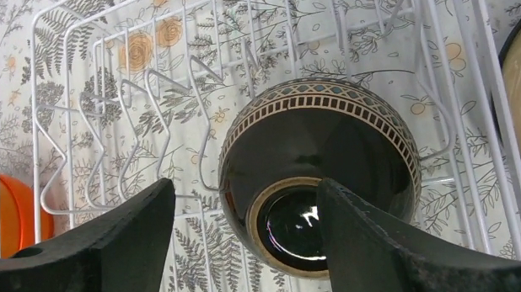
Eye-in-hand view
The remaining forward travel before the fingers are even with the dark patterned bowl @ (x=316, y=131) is 1.3 cm.
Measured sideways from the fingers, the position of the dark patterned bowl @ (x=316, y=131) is 2.8 cm right.
